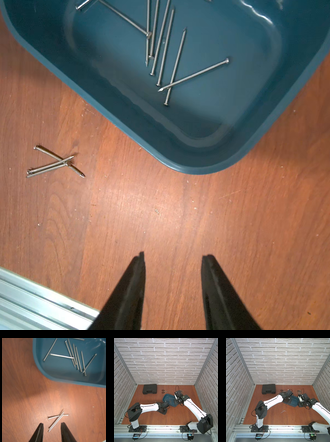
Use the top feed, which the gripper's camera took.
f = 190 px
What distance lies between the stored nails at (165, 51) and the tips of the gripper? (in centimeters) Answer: ~21.8 centimeters
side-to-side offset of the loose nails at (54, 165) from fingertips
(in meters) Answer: Left: 0.166 meters
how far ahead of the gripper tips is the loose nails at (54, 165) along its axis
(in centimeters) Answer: ~15.6 centimeters
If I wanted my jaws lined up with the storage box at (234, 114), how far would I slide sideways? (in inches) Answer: Right: 2.6 inches
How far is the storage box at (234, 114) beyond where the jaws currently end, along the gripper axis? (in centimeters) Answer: ~16.4 centimeters
